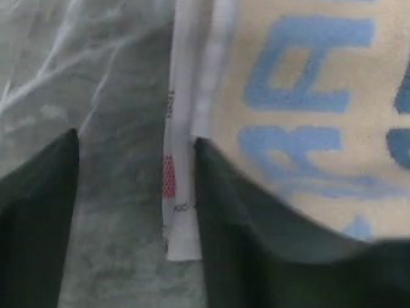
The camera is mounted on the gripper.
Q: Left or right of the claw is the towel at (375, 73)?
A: Right.
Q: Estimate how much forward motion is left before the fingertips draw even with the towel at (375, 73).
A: Approx. 0.029 m.
